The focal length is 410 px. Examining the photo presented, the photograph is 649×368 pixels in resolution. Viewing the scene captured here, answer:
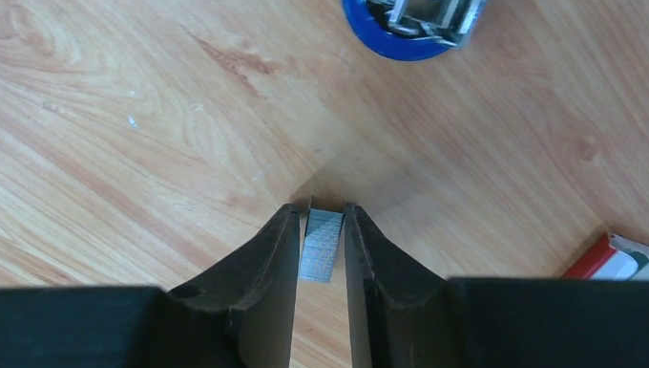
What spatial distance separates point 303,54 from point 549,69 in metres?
0.071

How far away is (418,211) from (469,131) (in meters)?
0.035

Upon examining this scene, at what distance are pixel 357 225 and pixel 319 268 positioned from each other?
0.160 ft

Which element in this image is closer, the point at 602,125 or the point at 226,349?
the point at 226,349

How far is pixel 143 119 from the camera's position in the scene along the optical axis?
134mm

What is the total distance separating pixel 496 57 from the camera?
11.5 cm

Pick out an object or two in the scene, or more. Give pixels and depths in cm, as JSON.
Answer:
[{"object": "staple strip", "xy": [320, 249], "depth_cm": 15.5}]

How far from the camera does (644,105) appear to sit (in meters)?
0.120

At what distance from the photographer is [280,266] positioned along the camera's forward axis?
94 mm

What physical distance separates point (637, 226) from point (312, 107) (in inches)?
4.85

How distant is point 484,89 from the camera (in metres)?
0.121

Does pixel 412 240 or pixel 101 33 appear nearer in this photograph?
pixel 101 33

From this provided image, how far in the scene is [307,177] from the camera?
5.65 inches

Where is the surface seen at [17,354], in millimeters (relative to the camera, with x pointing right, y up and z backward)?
(-23, -13, -31)

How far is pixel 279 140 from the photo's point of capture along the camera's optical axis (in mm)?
135

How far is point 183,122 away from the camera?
134mm

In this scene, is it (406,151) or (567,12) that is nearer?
(567,12)

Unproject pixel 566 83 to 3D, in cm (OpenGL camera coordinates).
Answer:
(7.1, 2.9, -11.8)
